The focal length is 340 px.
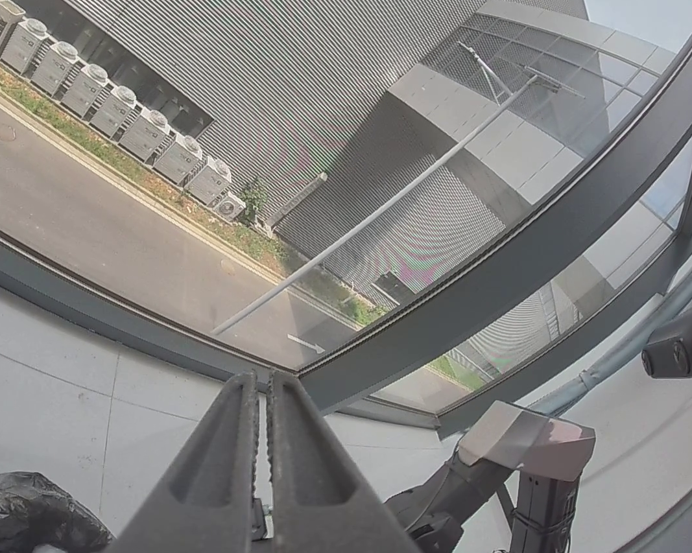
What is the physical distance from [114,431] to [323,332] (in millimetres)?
643

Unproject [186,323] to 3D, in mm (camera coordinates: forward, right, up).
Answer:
(832, -410, -137)

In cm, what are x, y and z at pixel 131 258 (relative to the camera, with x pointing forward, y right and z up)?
(63.1, -45.3, 2.3)

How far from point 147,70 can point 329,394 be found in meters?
1.036

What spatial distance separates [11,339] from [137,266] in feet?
1.023

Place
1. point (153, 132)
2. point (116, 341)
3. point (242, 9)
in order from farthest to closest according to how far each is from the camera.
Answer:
point (116, 341)
point (153, 132)
point (242, 9)

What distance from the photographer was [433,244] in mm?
928

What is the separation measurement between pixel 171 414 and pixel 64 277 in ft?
1.359

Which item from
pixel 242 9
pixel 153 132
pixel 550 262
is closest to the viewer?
pixel 242 9

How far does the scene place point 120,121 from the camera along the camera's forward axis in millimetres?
424

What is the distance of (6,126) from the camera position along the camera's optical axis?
0.342 metres

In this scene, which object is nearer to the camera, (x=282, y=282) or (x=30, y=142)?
(x=30, y=142)

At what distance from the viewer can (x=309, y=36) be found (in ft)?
1.450

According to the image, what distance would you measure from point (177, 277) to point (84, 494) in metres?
0.496

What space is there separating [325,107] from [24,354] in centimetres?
75.3

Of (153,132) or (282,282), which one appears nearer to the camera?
(153,132)

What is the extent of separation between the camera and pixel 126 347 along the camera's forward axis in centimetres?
71.2

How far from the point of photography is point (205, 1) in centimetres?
34.5

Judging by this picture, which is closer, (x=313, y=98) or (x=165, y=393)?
(x=313, y=98)

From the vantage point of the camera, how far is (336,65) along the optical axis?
49.6 cm

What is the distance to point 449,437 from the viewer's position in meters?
2.468

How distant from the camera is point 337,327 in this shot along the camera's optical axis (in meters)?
1.070

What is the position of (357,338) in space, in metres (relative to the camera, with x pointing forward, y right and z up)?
(1.138, 0.039, -0.203)
